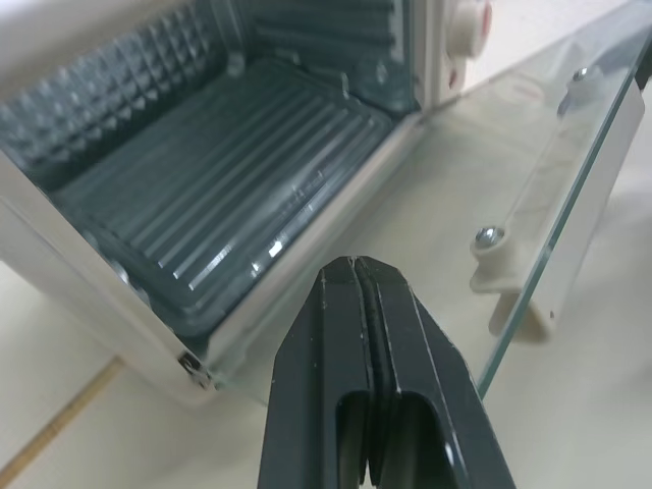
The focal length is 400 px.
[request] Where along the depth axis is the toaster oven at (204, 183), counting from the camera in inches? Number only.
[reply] 10.2
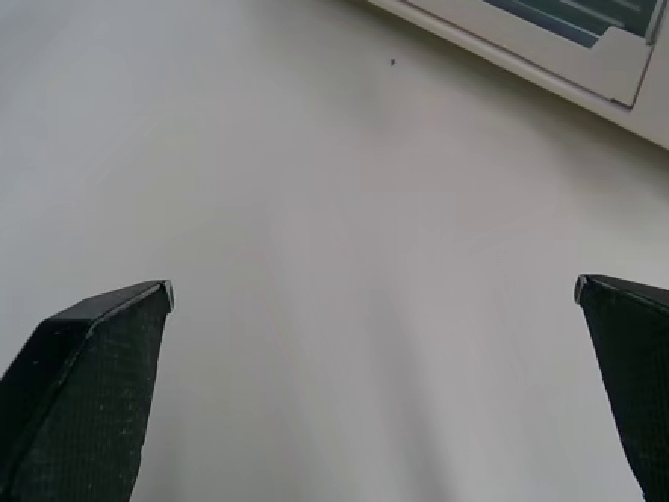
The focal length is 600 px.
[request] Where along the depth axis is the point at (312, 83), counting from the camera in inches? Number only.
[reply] 12.7
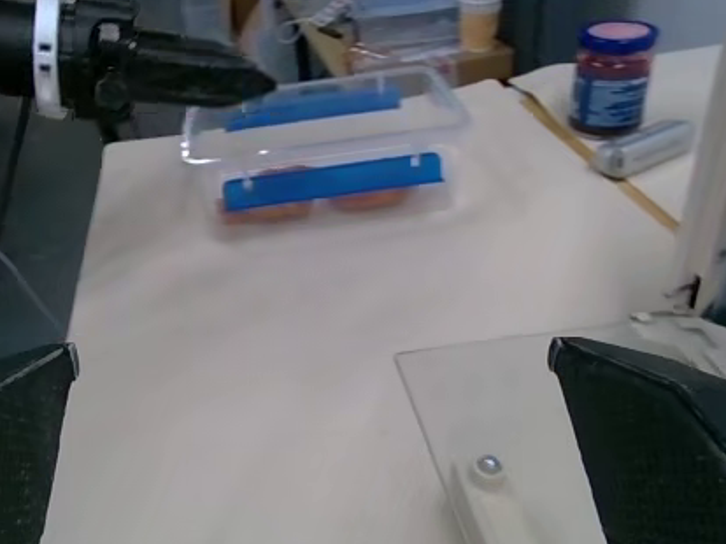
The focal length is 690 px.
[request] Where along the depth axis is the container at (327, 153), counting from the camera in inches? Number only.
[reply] 18.1
